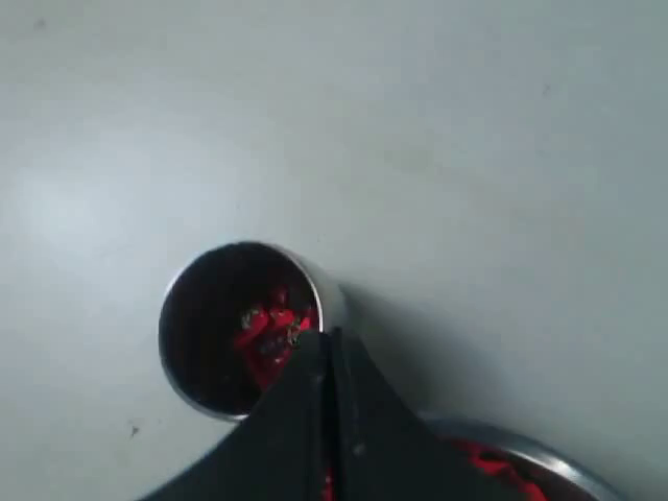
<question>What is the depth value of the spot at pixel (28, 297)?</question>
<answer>30.6cm</answer>
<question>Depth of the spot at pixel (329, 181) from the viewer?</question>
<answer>29.1cm</answer>
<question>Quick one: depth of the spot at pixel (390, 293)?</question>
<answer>26.7cm</answer>
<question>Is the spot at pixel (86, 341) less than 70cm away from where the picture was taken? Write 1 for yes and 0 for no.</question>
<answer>1</answer>
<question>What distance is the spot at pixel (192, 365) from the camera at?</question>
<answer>21.0cm</answer>
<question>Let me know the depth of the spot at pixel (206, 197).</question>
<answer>30.2cm</answer>
